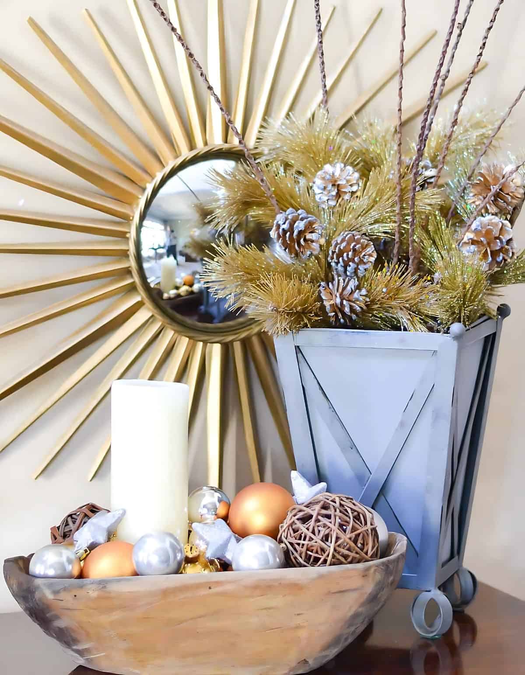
The real width of the white pillar candle @ [150, 457] is roughly 0.074 m.
The frosted pinecone @ [489, 241] lies at roughly 1.019 m from the camera.
The breadth of the gray metal planter is about 0.214 m.
A grasp on the woven rattan ball @ [329, 532] requires a jaw opening of about 0.091 m.
The real-world length of the gray metal planter comes to approximately 0.312 m.
In reality, the frosted pinecone @ [489, 241] is 0.053 m wide.
